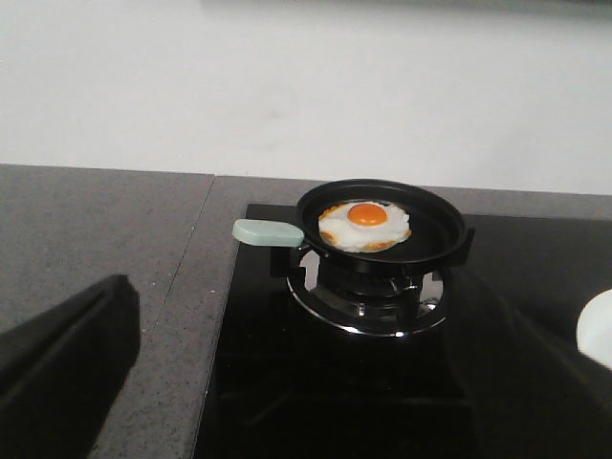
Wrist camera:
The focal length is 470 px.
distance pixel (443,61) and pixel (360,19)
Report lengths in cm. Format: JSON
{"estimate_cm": 13.4}

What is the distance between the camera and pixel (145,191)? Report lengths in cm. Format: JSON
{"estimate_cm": 68.3}

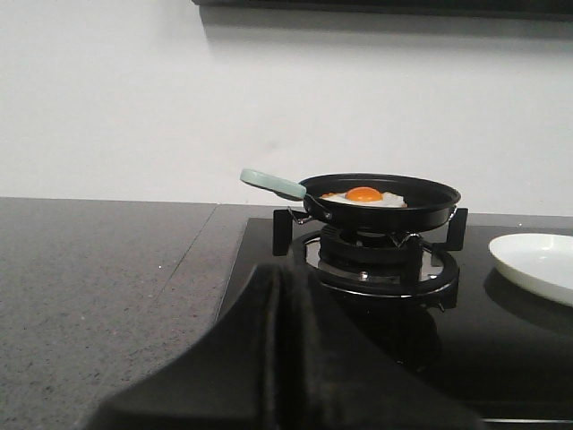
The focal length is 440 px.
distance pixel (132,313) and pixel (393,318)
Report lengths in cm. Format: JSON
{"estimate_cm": 22.0}

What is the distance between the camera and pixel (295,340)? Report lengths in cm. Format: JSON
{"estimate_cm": 9.2}

